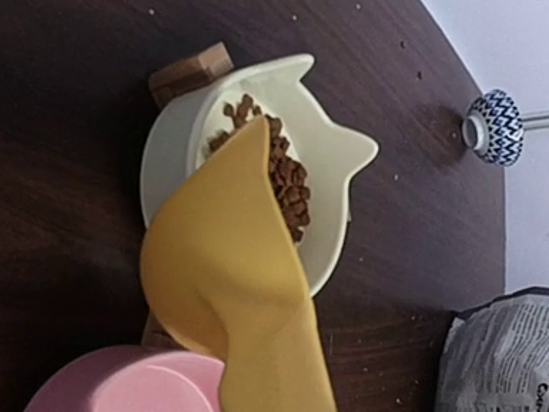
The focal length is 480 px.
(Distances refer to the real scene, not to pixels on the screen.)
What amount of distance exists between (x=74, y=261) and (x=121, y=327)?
0.136 ft

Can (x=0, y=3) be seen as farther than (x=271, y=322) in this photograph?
Yes

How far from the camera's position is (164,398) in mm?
209

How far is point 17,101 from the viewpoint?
0.631 feet

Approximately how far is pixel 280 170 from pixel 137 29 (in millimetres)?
115

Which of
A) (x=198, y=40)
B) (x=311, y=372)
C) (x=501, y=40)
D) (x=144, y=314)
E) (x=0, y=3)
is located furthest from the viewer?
(x=501, y=40)

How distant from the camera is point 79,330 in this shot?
0.208 meters

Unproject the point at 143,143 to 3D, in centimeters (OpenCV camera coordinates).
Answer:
(-6.9, -3.3, 24.6)

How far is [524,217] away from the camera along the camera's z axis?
910mm

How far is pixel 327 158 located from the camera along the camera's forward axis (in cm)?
29.5

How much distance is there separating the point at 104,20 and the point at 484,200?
691 mm

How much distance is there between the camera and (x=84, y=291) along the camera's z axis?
0.213 meters

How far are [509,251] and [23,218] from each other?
938 millimetres

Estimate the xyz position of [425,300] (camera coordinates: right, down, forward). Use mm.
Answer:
(173, 108, 525)

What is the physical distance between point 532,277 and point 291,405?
36.95 inches

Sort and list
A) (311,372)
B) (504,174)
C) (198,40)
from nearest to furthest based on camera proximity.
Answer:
(311,372) < (198,40) < (504,174)

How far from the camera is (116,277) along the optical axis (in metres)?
0.227

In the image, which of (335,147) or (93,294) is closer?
(93,294)

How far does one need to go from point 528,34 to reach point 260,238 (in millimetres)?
753

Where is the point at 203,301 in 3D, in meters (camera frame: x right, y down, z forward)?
(-0.018, 0.025, 0.122)

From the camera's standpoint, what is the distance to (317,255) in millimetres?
284

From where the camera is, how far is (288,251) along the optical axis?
11.8 cm
